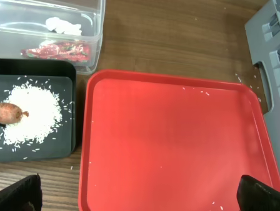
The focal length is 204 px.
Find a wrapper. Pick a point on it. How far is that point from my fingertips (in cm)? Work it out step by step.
Where the fingertips would meet: at (138, 186), depth: about 9.5 cm
Wrapper: at (56, 50), depth: about 37.1 cm
Forward = object depth - fingertip depth = 37.1 - 9.5 = 27.6 cm
Right of the fingertips: about -15.4 cm
Down from the fingertips: about -15.0 cm
Total distance = sqrt(forward^2 + right^2 + down^2) = sqrt(27.6^2 + (-15.4)^2 + (-15.0)^2) = 35.0 cm
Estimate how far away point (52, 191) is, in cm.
33.5
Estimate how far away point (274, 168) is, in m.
0.432
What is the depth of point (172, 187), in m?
0.379
